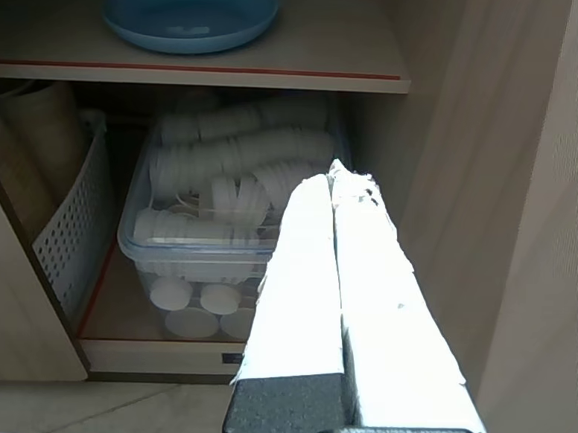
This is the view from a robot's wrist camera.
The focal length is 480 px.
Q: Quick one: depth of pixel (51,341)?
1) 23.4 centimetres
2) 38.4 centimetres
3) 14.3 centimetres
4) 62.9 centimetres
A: 4)
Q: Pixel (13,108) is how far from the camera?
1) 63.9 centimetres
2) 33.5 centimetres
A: 1)
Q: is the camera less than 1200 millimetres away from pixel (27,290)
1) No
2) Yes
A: 2)
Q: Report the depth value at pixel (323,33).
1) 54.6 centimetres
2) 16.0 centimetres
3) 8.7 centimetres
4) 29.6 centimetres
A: 1)
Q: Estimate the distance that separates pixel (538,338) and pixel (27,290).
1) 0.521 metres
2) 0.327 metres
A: 1)
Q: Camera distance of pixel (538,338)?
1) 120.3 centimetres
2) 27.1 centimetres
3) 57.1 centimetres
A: 2)
